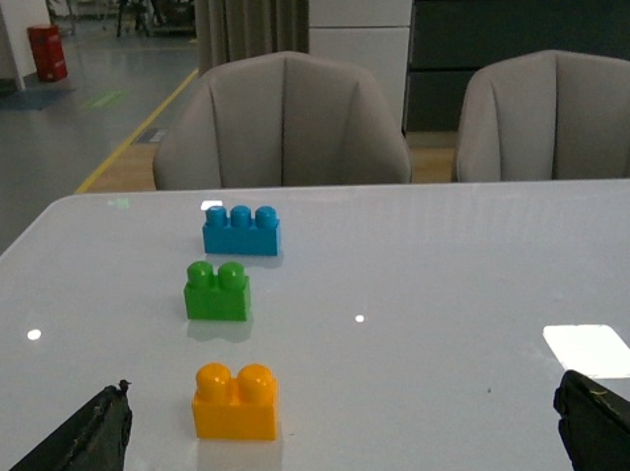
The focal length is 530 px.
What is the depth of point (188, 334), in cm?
54.5
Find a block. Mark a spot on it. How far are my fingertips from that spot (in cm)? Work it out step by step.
Where the fingertips would meet: pixel (328, 378), depth ~ 10.2 cm
Block: pixel (233, 409), depth ~ 40.4 cm
Forward = object depth - fingertip depth = 40.4 - 10.2 = 30.2 cm
Right of the fingertips ~ -4.6 cm
Down from the fingertips ~ 8.8 cm
Straight-line distance = sqrt(forward**2 + right**2 + down**2) = sqrt(30.2**2 + (-4.6)**2 + 8.8**2) = 31.8 cm
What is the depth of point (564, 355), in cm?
49.6
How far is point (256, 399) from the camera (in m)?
0.399
